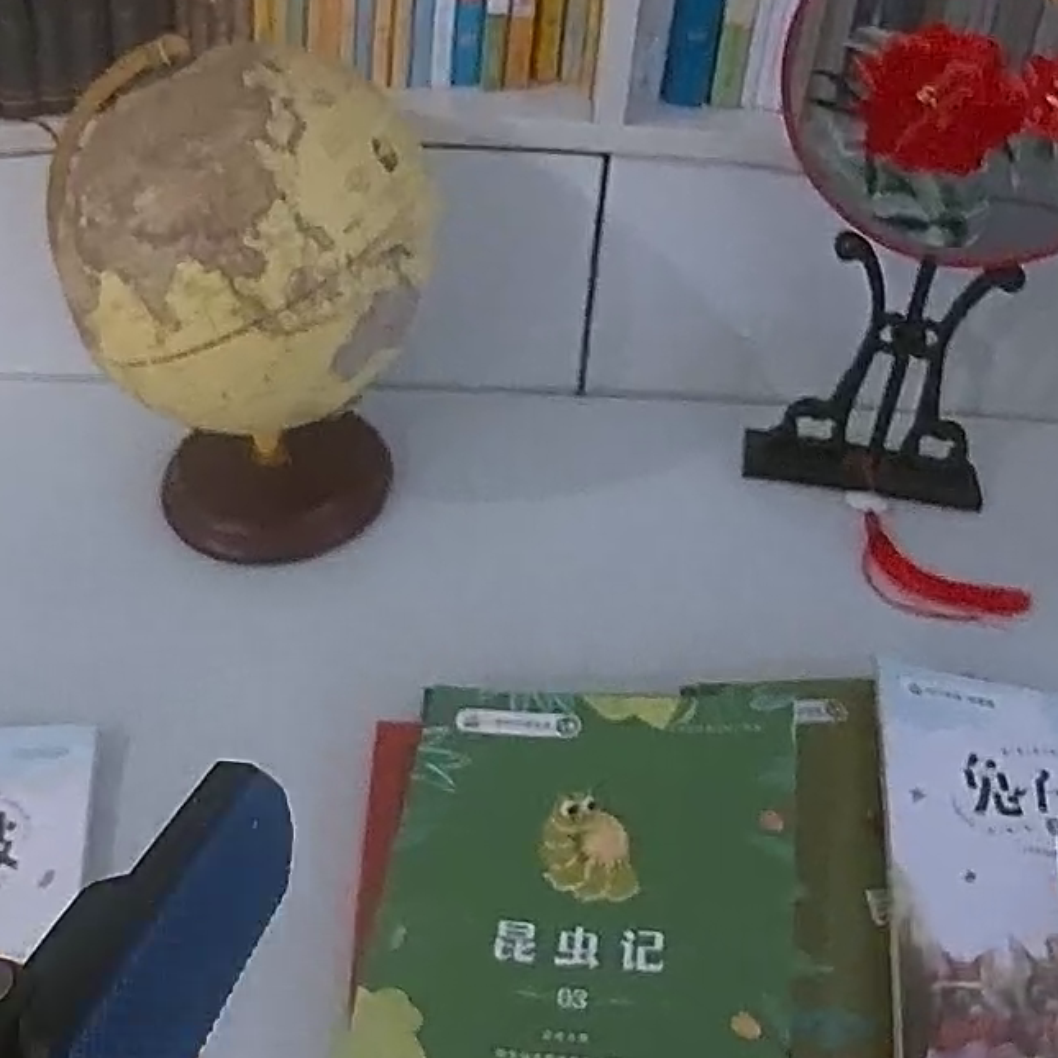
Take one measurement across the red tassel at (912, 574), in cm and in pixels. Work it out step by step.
Actual size ~ 9.8 cm
Opposite edges: (860, 547), (1005, 623)
Size in the image = sqrt((1005 - 860)**2 + (623 - 547)**2) = 164 px
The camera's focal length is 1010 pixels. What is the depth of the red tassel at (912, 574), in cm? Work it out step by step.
Distance from the camera = focal length * actual size / size in the image = 1010 * 9.8 / 164 = 60.4 cm
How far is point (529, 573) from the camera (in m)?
0.545
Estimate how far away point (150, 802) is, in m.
0.400
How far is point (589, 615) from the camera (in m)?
0.528
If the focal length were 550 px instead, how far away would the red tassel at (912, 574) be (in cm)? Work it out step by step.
Distance from the camera = focal length * actual size / size in the image = 550 * 9.8 / 164 = 32.9 cm
